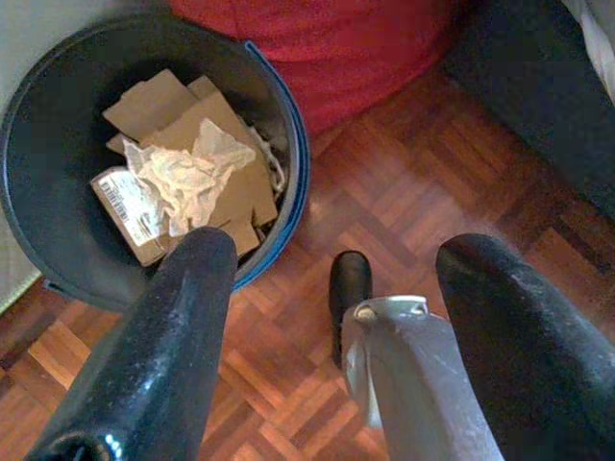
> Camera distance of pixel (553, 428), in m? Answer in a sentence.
Seen from the camera, pixel (553, 428) lies at a depth of 0.060 m.
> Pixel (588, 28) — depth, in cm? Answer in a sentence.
The camera sees pixel (588, 28) at a depth of 40.8 cm.
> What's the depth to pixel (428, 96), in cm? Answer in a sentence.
The z-distance from the camera to pixel (428, 96) is 66.5 cm.
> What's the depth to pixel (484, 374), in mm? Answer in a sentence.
In camera coordinates, pixel (484, 374) has a depth of 82 mm.
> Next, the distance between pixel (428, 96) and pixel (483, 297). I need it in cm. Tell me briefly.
Straight-line distance, pixel (428, 96) to pixel (483, 297): 65.7 cm.
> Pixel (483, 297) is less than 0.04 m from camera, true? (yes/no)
No
